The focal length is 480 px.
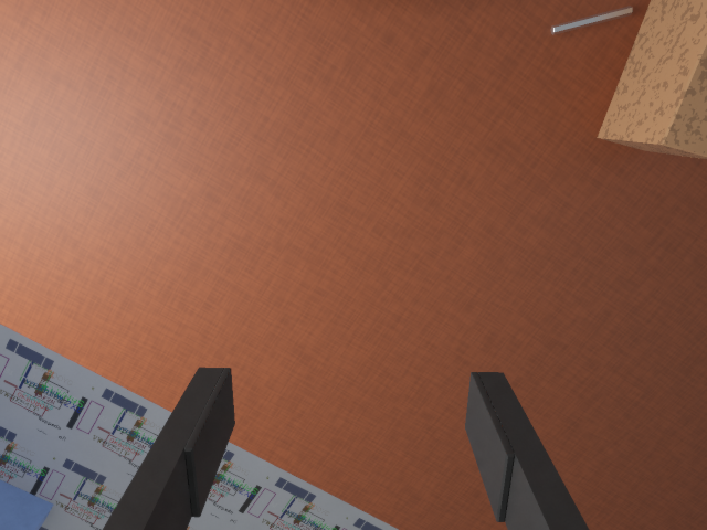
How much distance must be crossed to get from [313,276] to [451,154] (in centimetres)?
11.5

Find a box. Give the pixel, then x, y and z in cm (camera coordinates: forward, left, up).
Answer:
(664, 83), at (23.6, -15.2, 8.9)

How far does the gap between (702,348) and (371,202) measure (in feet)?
0.813

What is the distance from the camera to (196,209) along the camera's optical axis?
0.986 ft

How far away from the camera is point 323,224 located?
0.996 feet

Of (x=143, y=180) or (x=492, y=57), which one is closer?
(x=492, y=57)

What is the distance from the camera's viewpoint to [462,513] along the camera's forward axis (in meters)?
0.373

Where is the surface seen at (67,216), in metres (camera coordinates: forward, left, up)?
(0.302, 0.178, 0.030)

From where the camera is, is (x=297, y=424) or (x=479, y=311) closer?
(x=479, y=311)

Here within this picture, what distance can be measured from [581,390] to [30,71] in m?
0.403

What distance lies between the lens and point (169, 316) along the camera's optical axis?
322 millimetres

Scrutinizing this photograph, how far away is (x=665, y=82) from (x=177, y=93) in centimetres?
25.8

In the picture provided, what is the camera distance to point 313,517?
1.431 m

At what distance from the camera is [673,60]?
23.3 cm

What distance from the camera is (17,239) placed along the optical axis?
12.05 inches

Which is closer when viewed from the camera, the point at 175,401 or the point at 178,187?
the point at 178,187

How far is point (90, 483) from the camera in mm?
1393

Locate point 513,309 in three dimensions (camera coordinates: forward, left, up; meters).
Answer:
(0.321, -0.106, -0.030)
